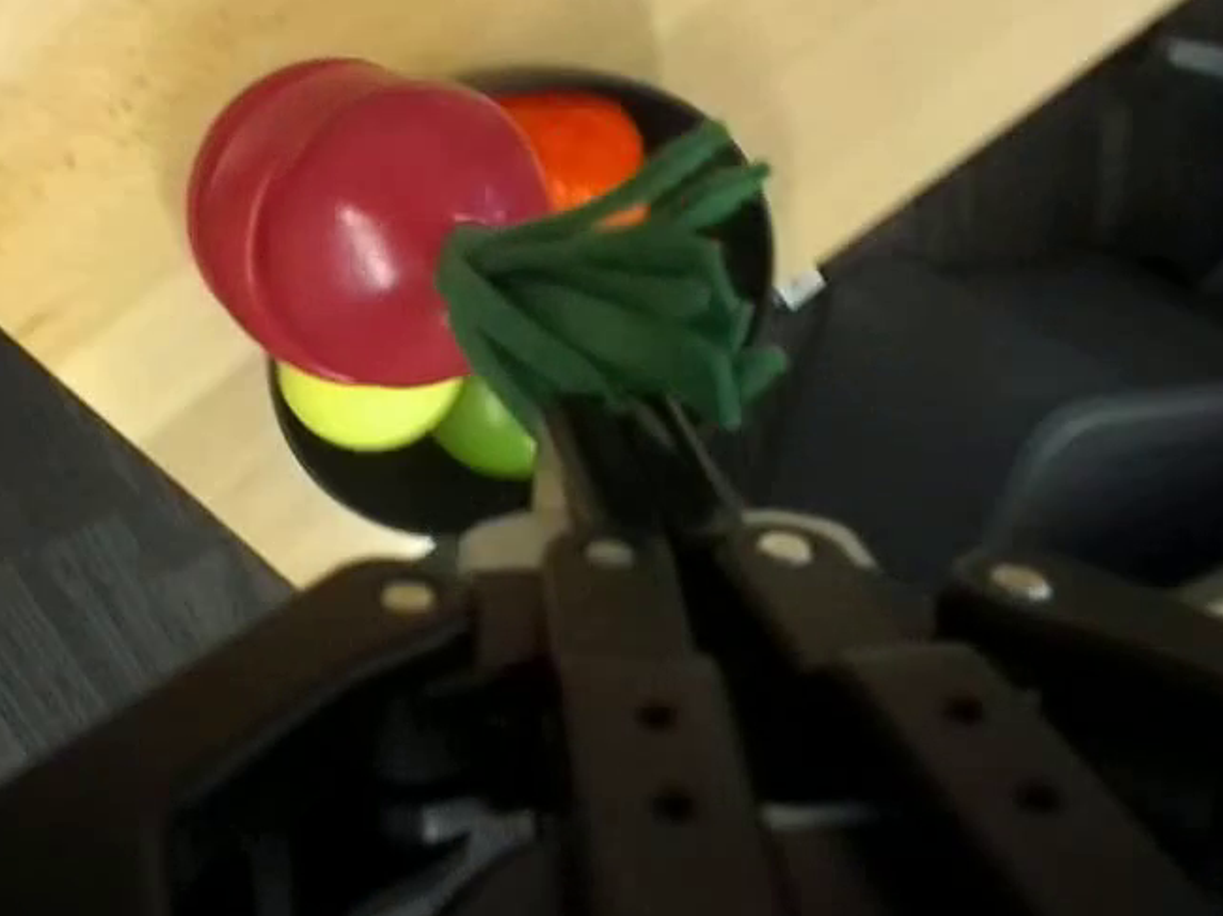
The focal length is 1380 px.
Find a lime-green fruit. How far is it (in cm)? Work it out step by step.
Pixel: (364, 416)
Opposite edges: (289, 404), (441, 417)
Apparent span = √((441 - 289)² + (417 - 404)²) = 153 px
True span ≈ 4.8 cm
Distance = focal length · true span / apparent span = 1380 · 4.8 / 153 = 43.3 cm
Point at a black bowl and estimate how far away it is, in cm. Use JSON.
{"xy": [414, 491], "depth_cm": 45.5}
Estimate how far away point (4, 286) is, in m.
0.446
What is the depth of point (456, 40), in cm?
44.0
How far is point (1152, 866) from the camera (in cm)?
7.8
